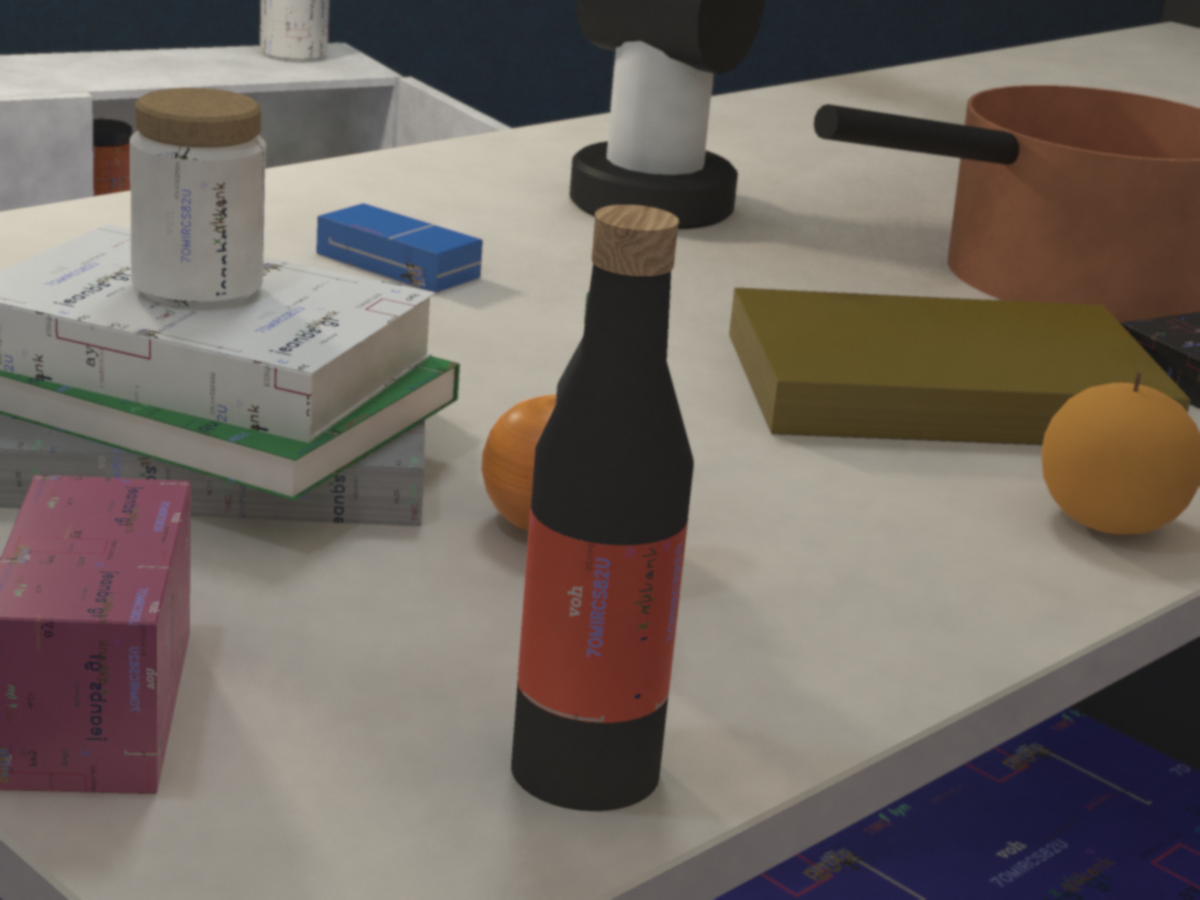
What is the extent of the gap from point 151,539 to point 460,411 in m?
0.36

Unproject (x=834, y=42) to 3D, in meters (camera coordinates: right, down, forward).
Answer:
(0.522, -0.907, 4.656)

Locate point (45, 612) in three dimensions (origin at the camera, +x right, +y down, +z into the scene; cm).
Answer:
(-20.4, 6.0, 76.8)

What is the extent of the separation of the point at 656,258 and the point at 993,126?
2.393 ft

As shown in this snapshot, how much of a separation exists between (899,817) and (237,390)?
5.433 feet

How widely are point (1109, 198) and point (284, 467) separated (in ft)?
2.14

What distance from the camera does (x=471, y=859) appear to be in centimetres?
77.6

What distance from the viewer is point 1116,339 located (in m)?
1.28

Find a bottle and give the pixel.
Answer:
[606,538]

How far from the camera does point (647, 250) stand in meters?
0.74

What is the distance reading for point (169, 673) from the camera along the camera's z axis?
0.83 metres

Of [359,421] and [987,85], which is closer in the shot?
[359,421]

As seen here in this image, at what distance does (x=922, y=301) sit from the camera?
1315 millimetres

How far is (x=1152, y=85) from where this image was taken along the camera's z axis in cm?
211.1

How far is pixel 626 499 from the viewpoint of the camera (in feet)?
2.49

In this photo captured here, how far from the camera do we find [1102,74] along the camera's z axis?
2140 mm

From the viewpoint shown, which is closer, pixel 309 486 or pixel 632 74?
pixel 309 486

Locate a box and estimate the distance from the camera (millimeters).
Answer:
[93,633], 767 millimeters

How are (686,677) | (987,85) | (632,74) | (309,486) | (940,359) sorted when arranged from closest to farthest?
(686,677), (309,486), (940,359), (632,74), (987,85)
